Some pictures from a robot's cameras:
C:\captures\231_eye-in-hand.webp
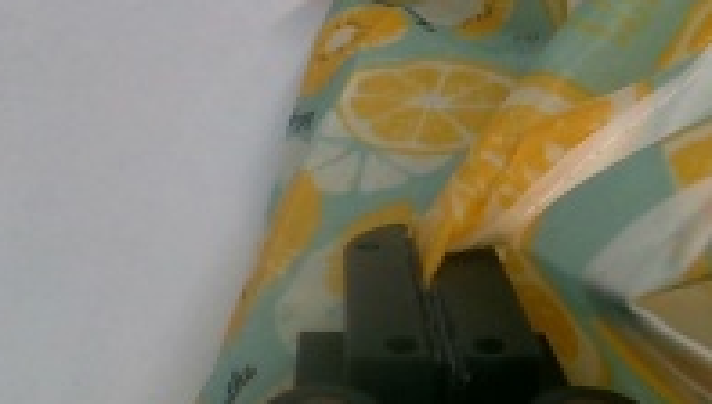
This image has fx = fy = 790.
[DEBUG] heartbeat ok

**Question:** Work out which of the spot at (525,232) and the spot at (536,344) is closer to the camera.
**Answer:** the spot at (536,344)

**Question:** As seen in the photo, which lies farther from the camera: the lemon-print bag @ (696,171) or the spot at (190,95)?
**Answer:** the spot at (190,95)

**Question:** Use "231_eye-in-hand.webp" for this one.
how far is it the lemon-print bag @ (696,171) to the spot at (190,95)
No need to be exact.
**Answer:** approx. 0.22 m

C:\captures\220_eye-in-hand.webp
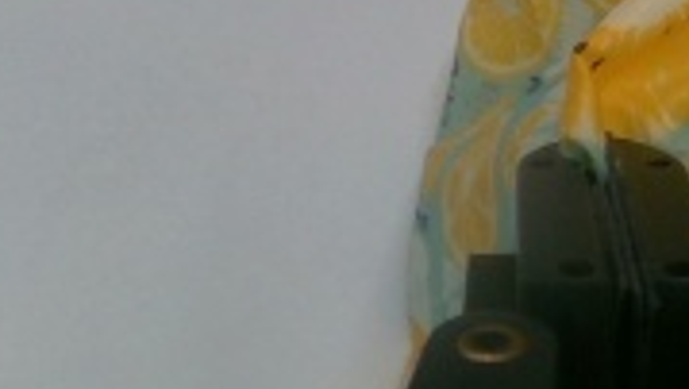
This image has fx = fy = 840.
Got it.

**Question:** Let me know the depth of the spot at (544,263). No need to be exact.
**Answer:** approx. 0.08 m

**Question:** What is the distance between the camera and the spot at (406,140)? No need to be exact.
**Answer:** approx. 0.34 m

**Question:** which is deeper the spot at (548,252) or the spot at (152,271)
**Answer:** the spot at (152,271)

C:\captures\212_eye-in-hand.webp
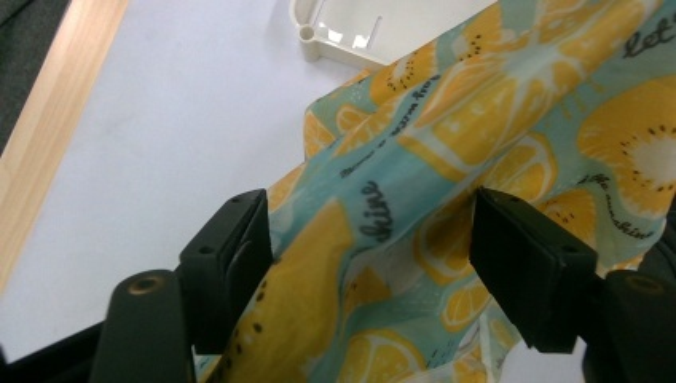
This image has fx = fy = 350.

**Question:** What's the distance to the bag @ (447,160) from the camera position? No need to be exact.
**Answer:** approx. 0.08 m

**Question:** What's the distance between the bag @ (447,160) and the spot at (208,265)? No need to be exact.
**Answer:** approx. 0.06 m

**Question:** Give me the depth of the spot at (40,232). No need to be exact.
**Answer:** approx. 0.31 m

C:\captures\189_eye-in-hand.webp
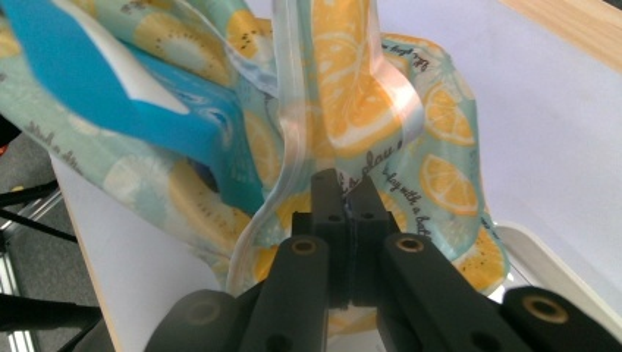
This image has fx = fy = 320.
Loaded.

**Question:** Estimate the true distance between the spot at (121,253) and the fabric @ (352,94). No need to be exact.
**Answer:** approx. 0.33 m

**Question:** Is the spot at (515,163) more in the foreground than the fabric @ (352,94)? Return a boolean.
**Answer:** false

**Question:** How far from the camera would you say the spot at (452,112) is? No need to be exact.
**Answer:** approx. 0.13 m

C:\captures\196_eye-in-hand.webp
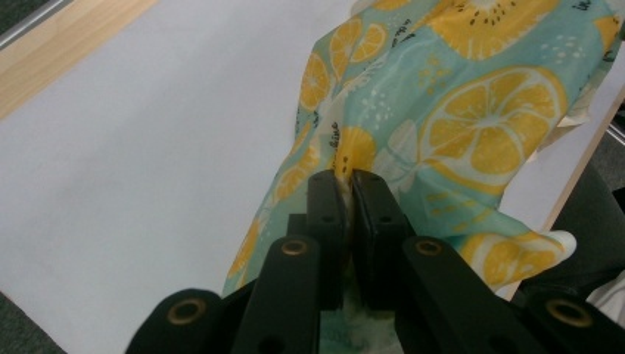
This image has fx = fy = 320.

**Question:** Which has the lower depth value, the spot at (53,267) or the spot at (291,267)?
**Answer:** the spot at (291,267)

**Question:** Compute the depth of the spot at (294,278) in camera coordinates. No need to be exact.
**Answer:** approx. 0.06 m

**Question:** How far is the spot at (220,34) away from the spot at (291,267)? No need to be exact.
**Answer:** approx. 0.35 m

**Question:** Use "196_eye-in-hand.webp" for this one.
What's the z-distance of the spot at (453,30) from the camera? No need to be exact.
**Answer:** approx. 0.12 m

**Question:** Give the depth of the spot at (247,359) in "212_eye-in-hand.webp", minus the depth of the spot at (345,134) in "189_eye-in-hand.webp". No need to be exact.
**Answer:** -0.04 m

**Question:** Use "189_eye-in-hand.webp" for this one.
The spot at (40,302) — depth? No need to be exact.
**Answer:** approx. 0.49 m

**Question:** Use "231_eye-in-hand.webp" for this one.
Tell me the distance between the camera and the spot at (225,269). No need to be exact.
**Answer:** approx. 0.27 m

